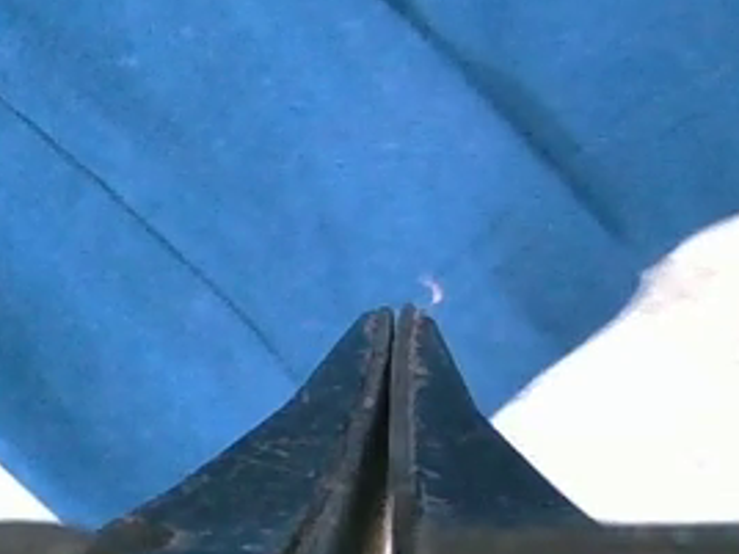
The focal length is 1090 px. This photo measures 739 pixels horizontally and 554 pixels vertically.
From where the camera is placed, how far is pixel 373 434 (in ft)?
0.34

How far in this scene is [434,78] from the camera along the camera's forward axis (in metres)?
0.18

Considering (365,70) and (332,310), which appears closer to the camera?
(365,70)

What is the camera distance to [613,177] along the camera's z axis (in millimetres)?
186

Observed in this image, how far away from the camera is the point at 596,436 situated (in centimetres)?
21.7

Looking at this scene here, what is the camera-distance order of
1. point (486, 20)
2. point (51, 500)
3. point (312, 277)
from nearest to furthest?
point (486, 20)
point (312, 277)
point (51, 500)

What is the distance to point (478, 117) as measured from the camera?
0.594 feet

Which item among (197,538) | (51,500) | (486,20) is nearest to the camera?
(197,538)

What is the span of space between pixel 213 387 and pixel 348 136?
0.06 meters

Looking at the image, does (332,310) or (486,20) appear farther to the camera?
(332,310)

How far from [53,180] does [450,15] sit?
75 millimetres

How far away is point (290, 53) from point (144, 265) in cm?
4.9

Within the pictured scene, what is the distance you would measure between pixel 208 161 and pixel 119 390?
51 mm

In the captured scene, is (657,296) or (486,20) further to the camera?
(657,296)

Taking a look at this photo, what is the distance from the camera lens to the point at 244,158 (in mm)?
187

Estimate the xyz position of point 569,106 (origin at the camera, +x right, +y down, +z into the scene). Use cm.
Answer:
(3.4, -2.9, 18.0)

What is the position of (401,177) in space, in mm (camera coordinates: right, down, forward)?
(6, -17, 187)

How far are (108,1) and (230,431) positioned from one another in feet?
0.28

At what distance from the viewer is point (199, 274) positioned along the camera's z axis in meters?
0.20

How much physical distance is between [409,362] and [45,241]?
9.8 centimetres

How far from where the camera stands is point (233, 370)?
8.18 inches

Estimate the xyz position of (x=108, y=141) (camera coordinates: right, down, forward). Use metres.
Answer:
(-0.044, -0.023, 0.187)

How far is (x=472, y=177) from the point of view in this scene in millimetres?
187
